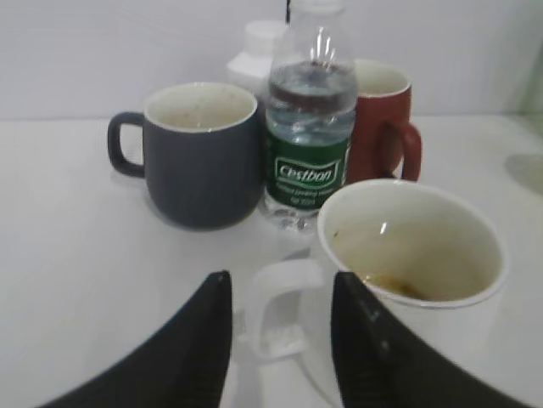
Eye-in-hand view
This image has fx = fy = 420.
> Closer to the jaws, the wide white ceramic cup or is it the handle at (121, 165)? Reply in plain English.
Go with the wide white ceramic cup.
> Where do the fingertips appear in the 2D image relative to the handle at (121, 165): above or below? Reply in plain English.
In the 2D image, the fingertips are below the handle at (121, 165).
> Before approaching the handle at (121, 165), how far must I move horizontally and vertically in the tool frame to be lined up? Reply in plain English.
Move the gripper 0.121 m to the left and 0.027 m down.
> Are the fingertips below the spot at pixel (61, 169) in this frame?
Yes.
